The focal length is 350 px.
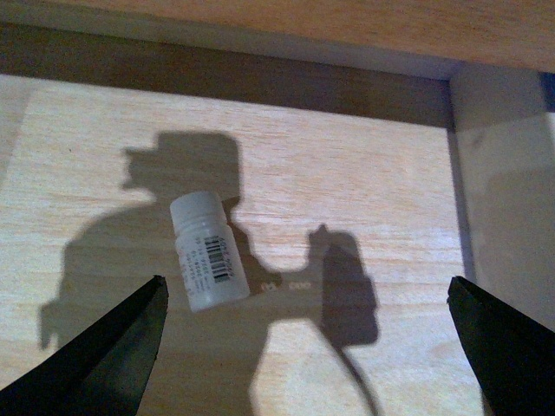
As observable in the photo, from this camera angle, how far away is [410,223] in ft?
0.72

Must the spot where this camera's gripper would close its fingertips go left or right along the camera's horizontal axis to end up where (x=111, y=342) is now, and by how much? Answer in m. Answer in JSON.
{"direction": "left", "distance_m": 0.042}

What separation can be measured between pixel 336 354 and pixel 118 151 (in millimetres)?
173

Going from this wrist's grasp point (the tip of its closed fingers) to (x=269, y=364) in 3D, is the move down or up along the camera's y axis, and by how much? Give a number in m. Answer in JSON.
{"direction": "down", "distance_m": 0.057}

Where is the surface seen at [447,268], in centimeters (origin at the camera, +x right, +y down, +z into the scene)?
(10.5, 3.5, 21.3)

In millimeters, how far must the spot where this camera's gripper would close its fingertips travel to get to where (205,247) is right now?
78

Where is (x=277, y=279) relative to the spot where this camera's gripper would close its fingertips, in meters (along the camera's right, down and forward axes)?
(-0.008, 0.016, 0.096)

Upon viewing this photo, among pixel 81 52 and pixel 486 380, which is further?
pixel 81 52

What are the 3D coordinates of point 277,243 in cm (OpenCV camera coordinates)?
(0.0, 1.9, 20.3)

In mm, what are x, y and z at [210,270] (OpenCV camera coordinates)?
(-32, 28, 162)

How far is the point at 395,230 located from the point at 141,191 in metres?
0.16

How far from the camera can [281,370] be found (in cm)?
18.0

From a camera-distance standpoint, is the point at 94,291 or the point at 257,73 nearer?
the point at 94,291

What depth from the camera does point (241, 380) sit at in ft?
0.58

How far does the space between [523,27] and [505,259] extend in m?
0.13

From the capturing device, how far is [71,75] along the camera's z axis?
219 mm

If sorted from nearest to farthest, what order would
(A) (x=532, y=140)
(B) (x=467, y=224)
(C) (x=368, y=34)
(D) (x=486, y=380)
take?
(D) (x=486, y=380)
(C) (x=368, y=34)
(A) (x=532, y=140)
(B) (x=467, y=224)

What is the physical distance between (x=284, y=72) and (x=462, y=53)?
0.15m

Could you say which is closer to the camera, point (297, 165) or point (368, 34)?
point (368, 34)

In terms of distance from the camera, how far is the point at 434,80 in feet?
0.86

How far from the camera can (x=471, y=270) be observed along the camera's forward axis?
0.700 feet

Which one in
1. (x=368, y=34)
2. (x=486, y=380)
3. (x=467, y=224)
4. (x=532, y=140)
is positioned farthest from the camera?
(x=467, y=224)

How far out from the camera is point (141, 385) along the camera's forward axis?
8.5cm

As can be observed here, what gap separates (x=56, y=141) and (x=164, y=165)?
0.211ft

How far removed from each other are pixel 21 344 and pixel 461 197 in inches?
10.50

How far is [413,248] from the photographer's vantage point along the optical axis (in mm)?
214

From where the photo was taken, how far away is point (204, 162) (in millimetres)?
213
